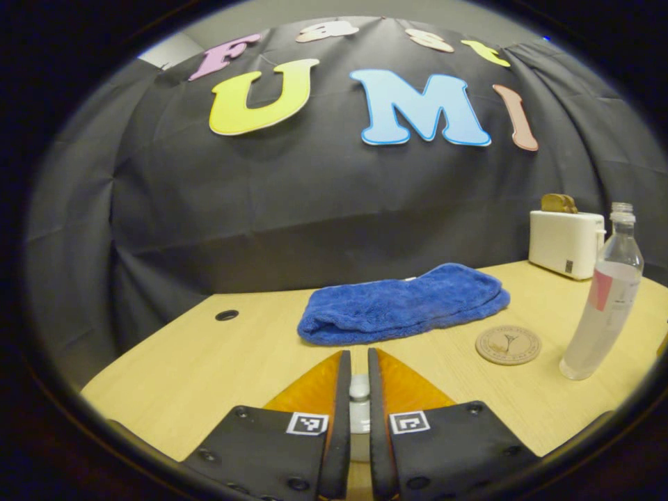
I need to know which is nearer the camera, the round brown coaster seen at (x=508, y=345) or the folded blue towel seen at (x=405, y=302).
In this photo, of the round brown coaster seen at (x=508, y=345) and the folded blue towel seen at (x=405, y=302), the one closer to the camera is the round brown coaster.
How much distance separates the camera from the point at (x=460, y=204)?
The point at (x=460, y=204) is at a depth of 52.0 centimeters.
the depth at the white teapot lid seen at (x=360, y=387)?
The camera sees the white teapot lid seen at (x=360, y=387) at a depth of 8.7 centimeters.
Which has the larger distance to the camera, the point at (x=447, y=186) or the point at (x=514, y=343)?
Checking the point at (x=447, y=186) against the point at (x=514, y=343), the farther from the camera turns out to be the point at (x=447, y=186).
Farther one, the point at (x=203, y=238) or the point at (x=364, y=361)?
Of the two, the point at (x=203, y=238) and the point at (x=364, y=361), the farther is the point at (x=203, y=238).
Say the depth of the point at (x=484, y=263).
In this image, the depth of the point at (x=484, y=263) is roughly 54.8 centimeters.
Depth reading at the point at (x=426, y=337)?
The estimated depth of the point at (x=426, y=337) from the camera is 28.5 centimeters.
